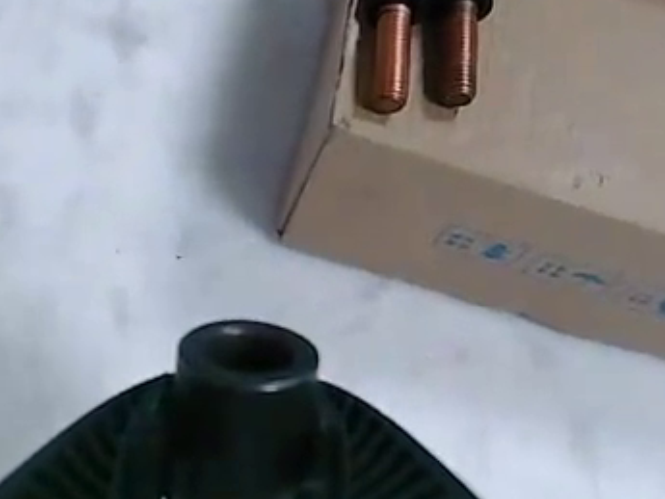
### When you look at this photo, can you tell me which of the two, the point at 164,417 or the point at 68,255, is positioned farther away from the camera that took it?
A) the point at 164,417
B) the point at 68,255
B

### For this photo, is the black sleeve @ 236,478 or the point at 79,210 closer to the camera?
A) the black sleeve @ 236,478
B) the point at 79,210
A

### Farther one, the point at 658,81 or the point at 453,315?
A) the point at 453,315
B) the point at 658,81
B

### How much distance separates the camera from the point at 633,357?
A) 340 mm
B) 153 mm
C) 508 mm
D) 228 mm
D

